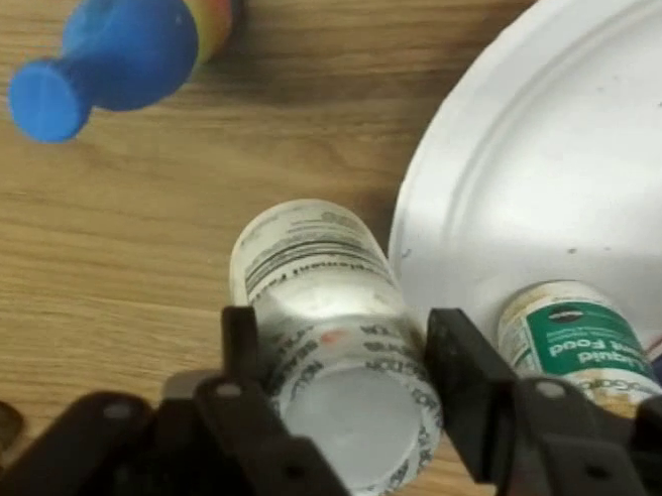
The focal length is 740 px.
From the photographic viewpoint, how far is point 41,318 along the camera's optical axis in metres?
0.317

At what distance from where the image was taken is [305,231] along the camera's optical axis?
0.650 ft

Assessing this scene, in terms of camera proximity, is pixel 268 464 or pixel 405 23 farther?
pixel 405 23

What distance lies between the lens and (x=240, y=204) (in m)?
0.275

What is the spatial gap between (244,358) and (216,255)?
0.152m

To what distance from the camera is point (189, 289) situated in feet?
0.976

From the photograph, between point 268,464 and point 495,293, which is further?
point 495,293

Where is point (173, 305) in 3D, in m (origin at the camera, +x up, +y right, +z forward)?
(-0.024, -0.066, 0.303)

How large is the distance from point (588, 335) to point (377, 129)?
0.300 ft

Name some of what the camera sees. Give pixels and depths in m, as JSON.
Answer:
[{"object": "white bottle", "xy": [315, 263], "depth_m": 0.181}]

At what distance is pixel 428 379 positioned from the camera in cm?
15.9

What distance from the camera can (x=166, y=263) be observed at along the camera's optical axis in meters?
0.293

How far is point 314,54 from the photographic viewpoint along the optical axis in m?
0.244

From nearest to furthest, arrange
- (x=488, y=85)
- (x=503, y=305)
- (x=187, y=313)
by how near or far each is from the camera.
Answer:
(x=488, y=85)
(x=503, y=305)
(x=187, y=313)

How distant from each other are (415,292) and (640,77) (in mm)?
92

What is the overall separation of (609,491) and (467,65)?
0.166 metres

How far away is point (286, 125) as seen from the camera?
0.258 meters

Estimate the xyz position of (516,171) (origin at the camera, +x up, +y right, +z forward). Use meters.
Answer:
(0.024, 0.058, 0.250)
